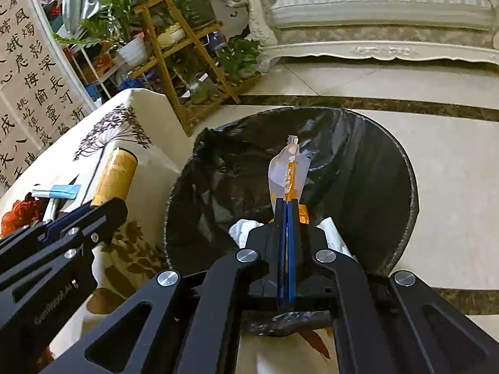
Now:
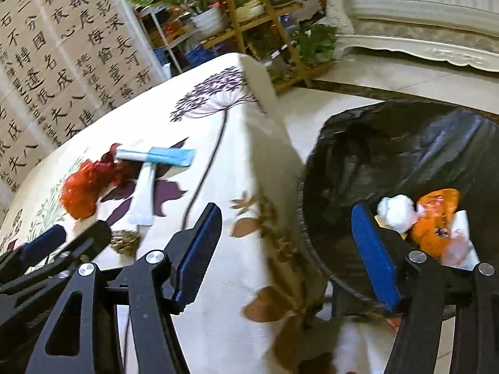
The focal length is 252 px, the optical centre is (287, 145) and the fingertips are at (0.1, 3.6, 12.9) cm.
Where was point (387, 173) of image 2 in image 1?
[259, 185]
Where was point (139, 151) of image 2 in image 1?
[45, 190]
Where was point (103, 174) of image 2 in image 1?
[26, 211]
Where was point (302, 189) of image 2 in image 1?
[168, 209]
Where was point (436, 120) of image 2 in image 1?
[307, 125]
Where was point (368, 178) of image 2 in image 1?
[241, 192]
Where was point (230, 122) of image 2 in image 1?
[103, 157]
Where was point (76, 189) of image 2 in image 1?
[10, 225]
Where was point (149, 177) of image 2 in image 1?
[51, 210]
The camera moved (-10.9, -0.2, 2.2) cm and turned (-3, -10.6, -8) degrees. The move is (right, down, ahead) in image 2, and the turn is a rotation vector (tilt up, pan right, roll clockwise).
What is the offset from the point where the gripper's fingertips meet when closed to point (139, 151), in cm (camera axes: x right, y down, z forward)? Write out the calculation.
In image 1: (45, 190)
Lens distortion: too large to triangulate
Depth by eye ~ 22.6 cm
Right of the camera ~ -15.1 cm
Down from the camera ~ 0.7 cm
From the fingertips = (right, down, depth) - fingertips = (-15.1, 0.7, 22.6) - (0.1, 3.6, 12.9) = (-15.2, -2.9, 9.7) cm
Between the fingers? no
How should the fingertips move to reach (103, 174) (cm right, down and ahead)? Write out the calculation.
In image 1: (26, 211)
Lens distortion: too large to triangulate
Depth by eye ~ 22.9 cm
Right of the camera ~ -21.0 cm
Down from the camera ~ 3.4 cm
From the fingertips = (right, down, depth) - fingertips = (-21.0, 3.4, 22.9) - (0.1, 3.6, 12.9) = (-21.1, -0.2, 10.0) cm
Between the fingers? no
